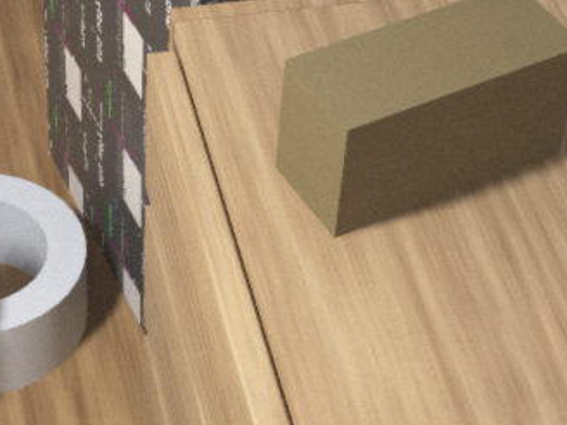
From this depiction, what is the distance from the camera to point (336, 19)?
699mm

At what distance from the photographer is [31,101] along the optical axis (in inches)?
41.30

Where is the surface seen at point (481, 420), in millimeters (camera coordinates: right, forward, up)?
(63, 558, -66)

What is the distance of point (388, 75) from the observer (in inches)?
23.52

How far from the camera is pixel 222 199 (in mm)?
638

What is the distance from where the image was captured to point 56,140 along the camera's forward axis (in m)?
0.993

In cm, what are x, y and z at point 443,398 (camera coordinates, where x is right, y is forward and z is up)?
(5.1, 56.4, -6.0)

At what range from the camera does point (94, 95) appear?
2.926ft

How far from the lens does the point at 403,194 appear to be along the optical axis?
0.616m

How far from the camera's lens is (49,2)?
0.926m

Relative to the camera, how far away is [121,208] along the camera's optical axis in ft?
2.950
